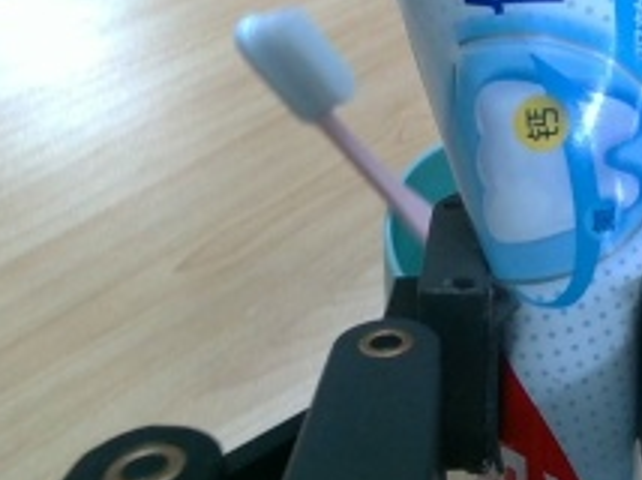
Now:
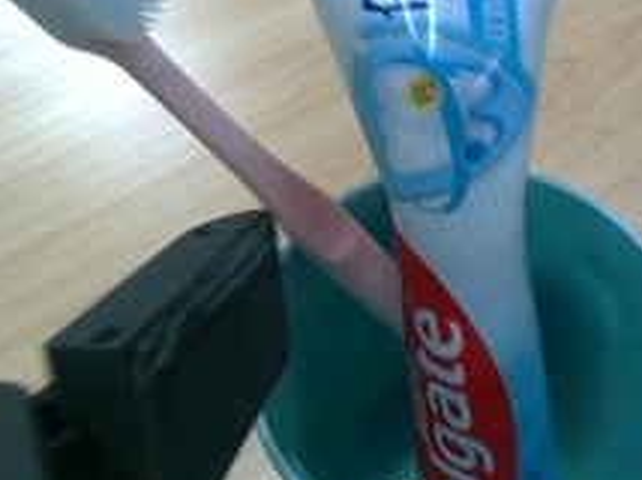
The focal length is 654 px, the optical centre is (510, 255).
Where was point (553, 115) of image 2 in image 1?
hidden
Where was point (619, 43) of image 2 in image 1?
hidden
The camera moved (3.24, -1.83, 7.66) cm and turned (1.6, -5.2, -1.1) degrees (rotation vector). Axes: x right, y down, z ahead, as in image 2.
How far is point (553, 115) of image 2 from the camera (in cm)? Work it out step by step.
Same point in image 1: hidden, so can't triangulate
Depth by eye ≈ 30.8 cm
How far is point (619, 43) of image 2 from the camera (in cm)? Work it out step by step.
Same point in image 1: hidden, so can't triangulate
Depth by eye ≈ 34.6 cm
